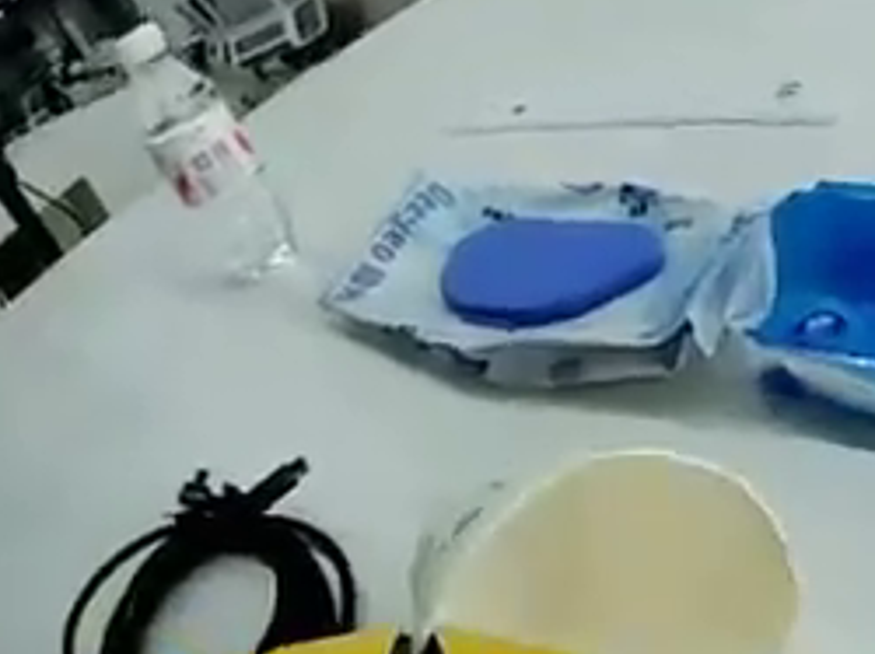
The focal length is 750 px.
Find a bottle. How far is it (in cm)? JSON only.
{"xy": [194, 145], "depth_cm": 45.2}
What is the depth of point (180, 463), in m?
0.38
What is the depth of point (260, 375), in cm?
40.9
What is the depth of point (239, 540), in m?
0.29
